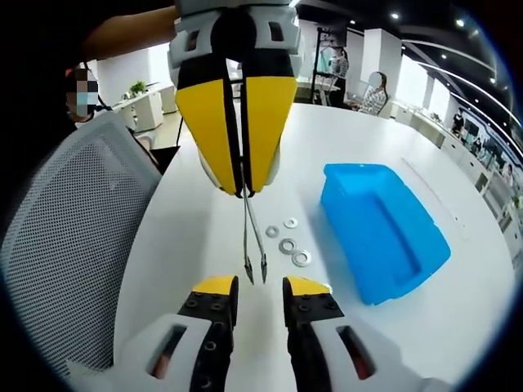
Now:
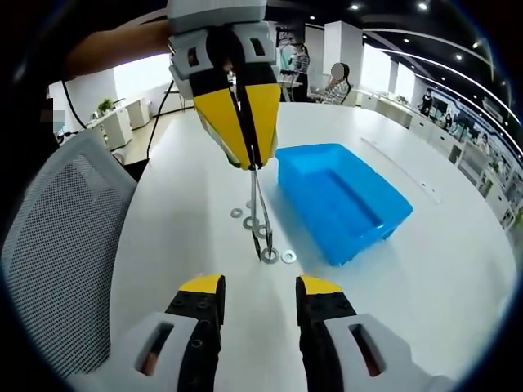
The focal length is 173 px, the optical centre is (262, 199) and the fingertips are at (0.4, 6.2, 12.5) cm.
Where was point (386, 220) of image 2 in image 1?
[425, 264]
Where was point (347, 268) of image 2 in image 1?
[383, 309]
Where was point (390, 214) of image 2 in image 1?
[429, 257]
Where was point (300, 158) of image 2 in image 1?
[347, 177]
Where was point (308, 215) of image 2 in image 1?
[348, 245]
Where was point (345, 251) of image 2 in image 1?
[382, 291]
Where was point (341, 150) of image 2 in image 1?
[389, 174]
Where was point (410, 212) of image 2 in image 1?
[448, 257]
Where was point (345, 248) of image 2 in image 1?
[383, 289]
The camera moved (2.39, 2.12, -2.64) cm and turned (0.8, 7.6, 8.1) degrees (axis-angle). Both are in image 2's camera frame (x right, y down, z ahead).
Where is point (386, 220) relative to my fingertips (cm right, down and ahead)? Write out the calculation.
In image 1: (425, 264)
Lens distortion: too large to triangulate
Depth by eye ≈ 18.9 cm
Right of the camera ≈ 16.7 cm
Down from the camera ≈ 2.9 cm
From the fingertips = (right, down, depth) − fingertips = (16.7, 2.9, 18.9) − (0.4, 6.2, 12.5) = (16.3, -3.3, 6.4) cm
If I closed now, would that point be between the fingertips? no
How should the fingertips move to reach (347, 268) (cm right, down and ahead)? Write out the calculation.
In image 1: (383, 309)
Lens distortion: too large to triangulate
Depth by eye ≈ 15.9 cm
Right of the camera ≈ 9.1 cm
Down from the camera ≈ 7.4 cm
From the fingertips = (right, down, depth) − fingertips = (9.1, 7.4, 15.9) − (0.4, 6.2, 12.5) = (8.7, 1.2, 3.4) cm
If I closed now, would that point be between the fingertips? no
